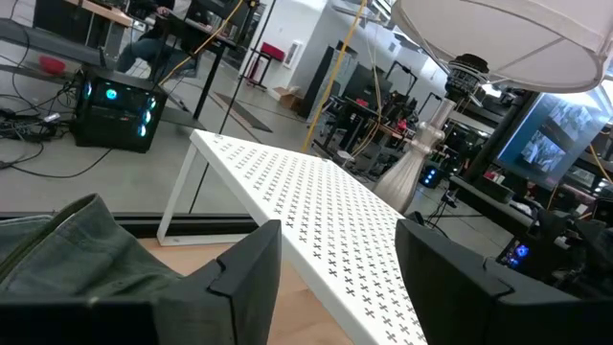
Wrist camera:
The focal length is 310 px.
The in-plane displacement between the gripper axis and the white lampshade amounts to 21 cm to the right and 8 cm up.
The gripper's remaining advance to be level with the white perforated platform is 17 cm.
The axial distance from the jaws to the white lampshade is 22 cm.
To center on the white perforated platform, the arm must translate left.
